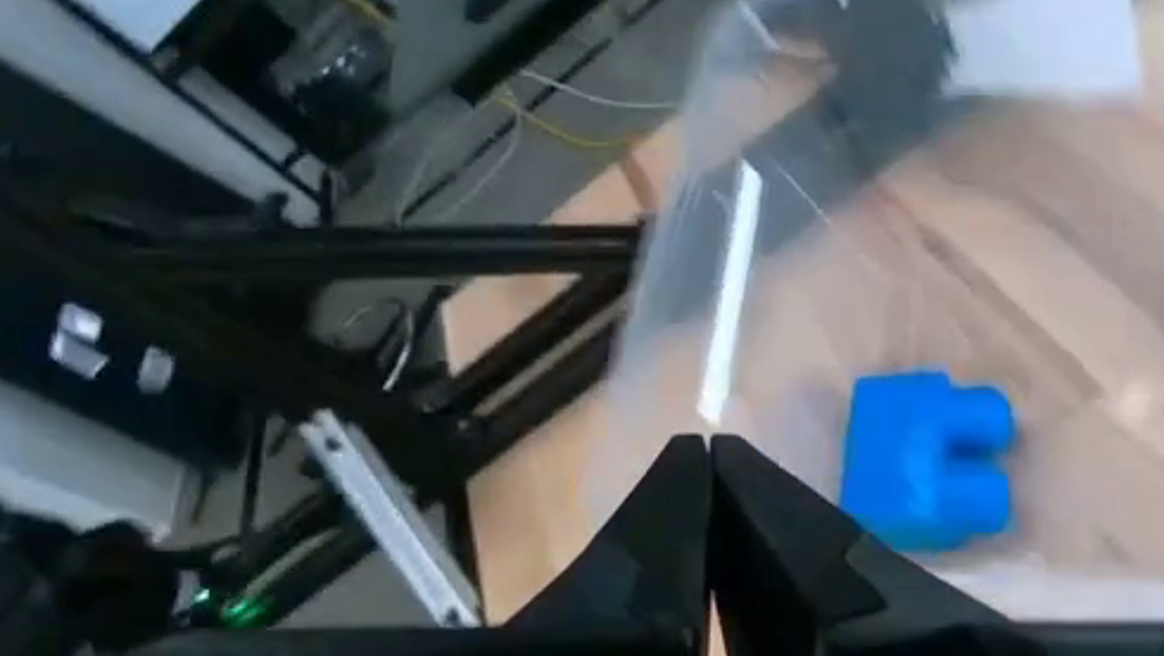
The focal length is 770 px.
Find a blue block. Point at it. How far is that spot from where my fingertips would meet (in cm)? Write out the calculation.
Where the fingertips would meet: at (716, 464), depth ≈ 10.9 cm
Blue block: at (930, 457), depth ≈ 29.3 cm
Ahead = object depth - fingertip depth = 29.3 - 10.9 = 18.4 cm
Right of the fingertips ≈ 9.9 cm
Down from the fingertips ≈ 2.9 cm
Straight-line distance = sqrt(ahead^2 + right^2 + down^2) = sqrt(18.4^2 + 9.9^2 + 2.9^2) = 21.1 cm
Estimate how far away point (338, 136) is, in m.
3.315
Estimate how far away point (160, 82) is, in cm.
271.0
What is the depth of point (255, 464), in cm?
241.5
